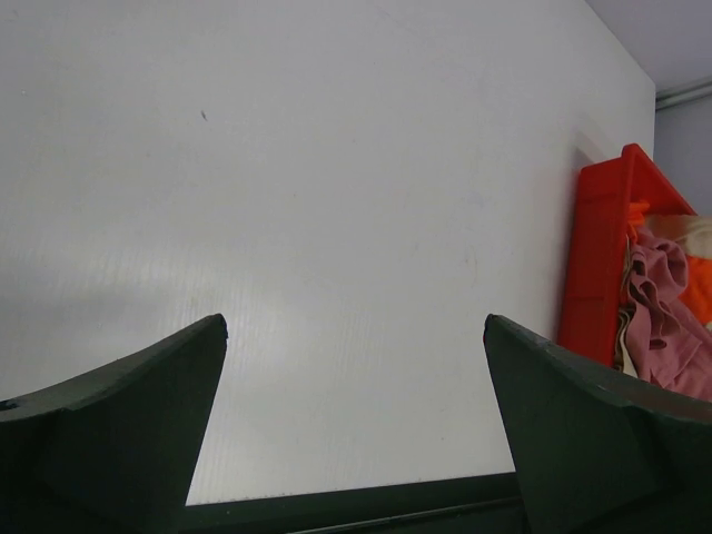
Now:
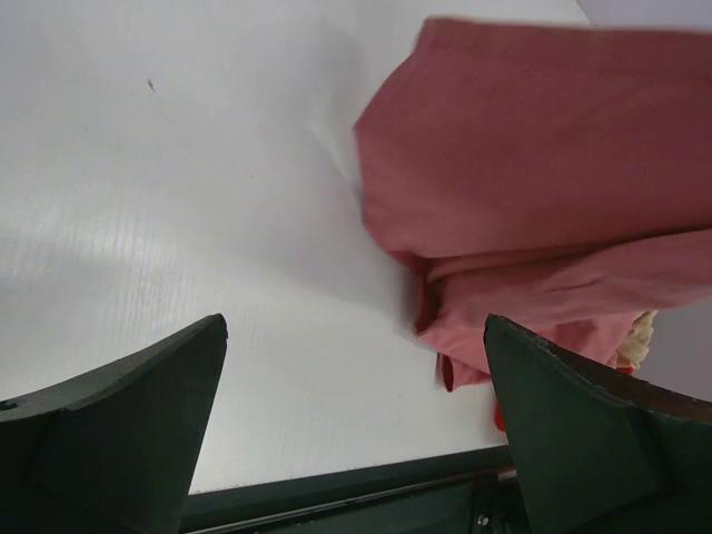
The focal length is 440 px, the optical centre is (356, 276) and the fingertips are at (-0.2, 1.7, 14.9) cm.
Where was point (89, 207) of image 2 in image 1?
[150, 227]
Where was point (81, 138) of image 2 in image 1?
[144, 165]
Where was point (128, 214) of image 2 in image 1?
[183, 233]
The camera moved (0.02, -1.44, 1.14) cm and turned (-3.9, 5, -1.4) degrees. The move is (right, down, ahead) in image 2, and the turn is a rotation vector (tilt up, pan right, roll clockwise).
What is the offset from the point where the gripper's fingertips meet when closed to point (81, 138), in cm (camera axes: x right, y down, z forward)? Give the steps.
Same point in image 1: (144, 165)
Lens distortion: small
Without the rotation = (144, 165) rotated by (3.9, -5, 1.4) degrees = (93, 120)
Parallax in y = 120 - 138 = -18 px
Pixels from centre = 120 - 276 = -156 px
Depth = (focal length * move down - pixels from centre * move ahead) / parallax = (440 * (-1.44) - (-156) * 1.14) / (-18) = (-633.6 - (-177.84)) / (-18) = -455.76 / (-18) = 25.3 cm
Right of the camera = (x - centre x) * depth / focal length = (81 - 356) * 25.3 / 440 = -15.8 cm
Down from the camera = (y - centre y) * depth / focal length = (138 - 276) * 25.3 / 440 = -7.9 cm
From the fingertips = (right, down, depth) - fingertips = (-15.8, -7.9, 25.3) - (-0.2, 1.7, 14.9) = (-15.6, -9.6, 10.4) cm
Between the fingers? no
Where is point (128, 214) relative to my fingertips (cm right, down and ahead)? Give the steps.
Same point in image 1: (183, 233)
Lens distortion: small
Without the rotation = (183, 233) rotated by (3.9, -5, 1.4) degrees = (137, 195)
Parallax in y = 195 - 214 = -19 px
Pixels from centre = 195 - 276 = -81 px
Depth = (focal length * move down - pixels from centre * move ahead) / parallax = (440 * (-1.44) - (-81) * 1.14) / (-19) = (-633.6 - (-92.34)) / (-19) = -541.26 / (-19) = 28.5 cm
Right of the camera ≈ -14.9 cm
Down from the camera ≈ -4.1 cm
From the fingertips = (right, down, depth) - fingertips = (-14.9, -4.1, 28.5) - (-0.2, 1.7, 14.9) = (-14.7, -5.8, 13.6) cm
Between the fingers? no
